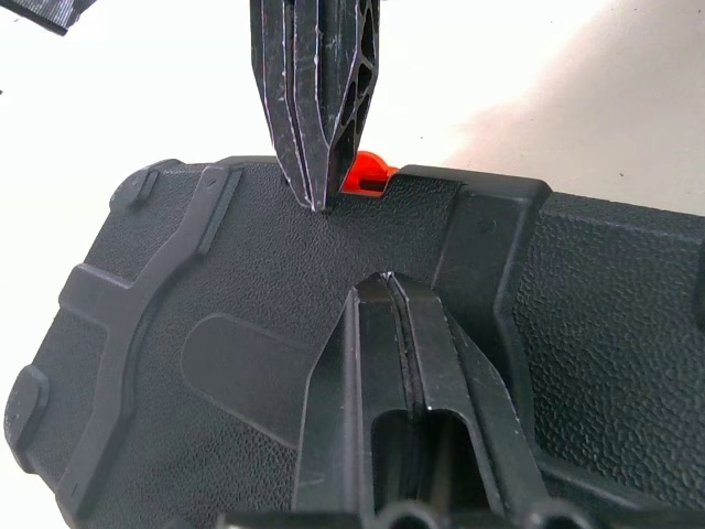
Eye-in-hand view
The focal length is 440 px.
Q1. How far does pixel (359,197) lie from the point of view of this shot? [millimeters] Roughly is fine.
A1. 116mm

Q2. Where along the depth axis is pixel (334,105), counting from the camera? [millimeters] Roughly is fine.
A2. 101mm

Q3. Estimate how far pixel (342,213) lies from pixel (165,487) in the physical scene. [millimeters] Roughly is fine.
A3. 87mm

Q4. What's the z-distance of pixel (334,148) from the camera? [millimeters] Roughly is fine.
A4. 110mm

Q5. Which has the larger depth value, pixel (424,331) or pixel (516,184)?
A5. pixel (516,184)

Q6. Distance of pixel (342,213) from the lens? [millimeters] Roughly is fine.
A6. 117mm

